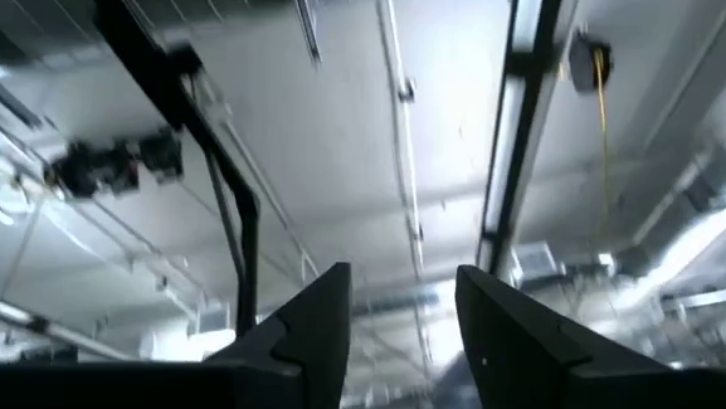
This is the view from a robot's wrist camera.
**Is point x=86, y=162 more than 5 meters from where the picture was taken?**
no

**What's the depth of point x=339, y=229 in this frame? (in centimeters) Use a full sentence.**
From where the picture was taken, point x=339, y=229 is about 364.0 centimeters away.

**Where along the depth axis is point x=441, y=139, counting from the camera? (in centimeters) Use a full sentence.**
The camera sees point x=441, y=139 at a depth of 280.9 centimeters.

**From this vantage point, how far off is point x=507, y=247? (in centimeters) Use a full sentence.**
Relative to the camera, point x=507, y=247 sits at a depth of 253.3 centimeters.

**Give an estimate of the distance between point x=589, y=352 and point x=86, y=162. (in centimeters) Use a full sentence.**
The 3D distance between point x=589, y=352 and point x=86, y=162 comes to 289.1 centimeters.

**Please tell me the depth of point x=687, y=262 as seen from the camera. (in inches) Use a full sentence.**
In this image, the depth of point x=687, y=262 is roughly 166.7 inches.

